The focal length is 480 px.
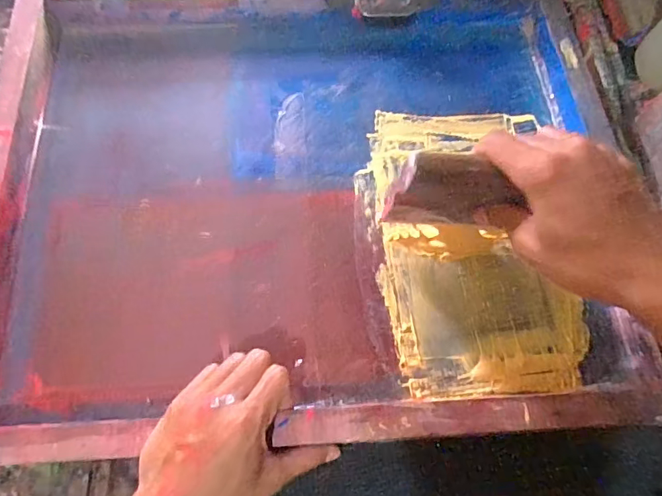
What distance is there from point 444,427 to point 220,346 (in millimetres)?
181

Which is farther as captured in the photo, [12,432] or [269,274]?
[269,274]

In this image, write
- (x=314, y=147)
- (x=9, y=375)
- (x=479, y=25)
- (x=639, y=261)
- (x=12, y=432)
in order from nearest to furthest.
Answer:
(x=639, y=261) < (x=12, y=432) < (x=9, y=375) < (x=314, y=147) < (x=479, y=25)

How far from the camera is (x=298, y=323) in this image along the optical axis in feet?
1.272

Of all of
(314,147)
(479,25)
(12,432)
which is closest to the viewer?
(12,432)

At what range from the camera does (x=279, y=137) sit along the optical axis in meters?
0.460

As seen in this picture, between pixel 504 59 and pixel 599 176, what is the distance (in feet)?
0.970

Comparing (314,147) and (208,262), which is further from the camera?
(314,147)

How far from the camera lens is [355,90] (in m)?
0.481

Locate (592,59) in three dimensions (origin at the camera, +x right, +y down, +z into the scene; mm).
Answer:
(303, -219, 548)

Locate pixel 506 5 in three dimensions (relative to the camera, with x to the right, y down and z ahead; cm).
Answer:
(18.7, -25.8, 50.7)

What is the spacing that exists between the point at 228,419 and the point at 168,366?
111mm

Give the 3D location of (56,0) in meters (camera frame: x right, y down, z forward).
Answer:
(-0.276, -0.249, 0.491)

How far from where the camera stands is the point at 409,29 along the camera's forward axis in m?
0.496

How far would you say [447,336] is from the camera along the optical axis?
1.263ft

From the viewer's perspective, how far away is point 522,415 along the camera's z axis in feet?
1.079

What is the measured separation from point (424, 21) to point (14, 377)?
49.2cm

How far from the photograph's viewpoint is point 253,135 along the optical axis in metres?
0.461

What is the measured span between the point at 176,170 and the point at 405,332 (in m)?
0.252

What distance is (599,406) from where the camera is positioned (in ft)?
1.070

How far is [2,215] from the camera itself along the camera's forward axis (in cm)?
40.0

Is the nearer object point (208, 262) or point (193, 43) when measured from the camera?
point (208, 262)

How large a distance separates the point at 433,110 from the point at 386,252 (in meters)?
0.171
